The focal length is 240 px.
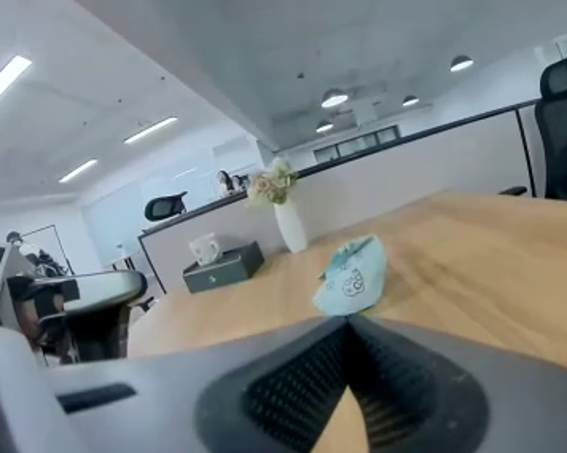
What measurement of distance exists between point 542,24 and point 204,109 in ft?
23.51

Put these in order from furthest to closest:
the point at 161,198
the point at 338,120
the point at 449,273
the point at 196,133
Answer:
the point at 338,120 > the point at 196,133 > the point at 161,198 > the point at 449,273

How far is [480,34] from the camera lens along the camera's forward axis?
2755mm

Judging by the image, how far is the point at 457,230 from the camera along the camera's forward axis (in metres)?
0.45

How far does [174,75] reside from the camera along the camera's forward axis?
1783 mm

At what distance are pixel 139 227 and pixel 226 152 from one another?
2564 millimetres

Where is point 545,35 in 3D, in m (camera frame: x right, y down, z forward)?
(4.649, -3.518, 1.813)

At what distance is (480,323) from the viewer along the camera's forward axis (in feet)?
0.71

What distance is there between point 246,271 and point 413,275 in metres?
0.50

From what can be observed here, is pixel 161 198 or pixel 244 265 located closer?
pixel 244 265

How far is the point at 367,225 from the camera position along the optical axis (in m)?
0.78

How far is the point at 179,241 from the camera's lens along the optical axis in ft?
3.10

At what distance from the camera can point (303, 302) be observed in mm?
483

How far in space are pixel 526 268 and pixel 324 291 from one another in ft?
1.06

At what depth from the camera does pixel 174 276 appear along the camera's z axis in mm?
979

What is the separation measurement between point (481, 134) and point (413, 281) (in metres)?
0.87

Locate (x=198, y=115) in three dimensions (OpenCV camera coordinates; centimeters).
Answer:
(-198.0, -237.2, 503.2)

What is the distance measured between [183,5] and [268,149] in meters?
4.53

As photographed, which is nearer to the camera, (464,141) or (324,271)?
(324,271)

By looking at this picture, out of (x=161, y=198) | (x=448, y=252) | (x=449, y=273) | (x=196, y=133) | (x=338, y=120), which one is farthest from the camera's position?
(x=338, y=120)

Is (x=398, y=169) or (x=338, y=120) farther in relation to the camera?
(x=338, y=120)

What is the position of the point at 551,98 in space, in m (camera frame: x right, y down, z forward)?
(1.122, -0.535, 0.513)

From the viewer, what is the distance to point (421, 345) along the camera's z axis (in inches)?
2.74
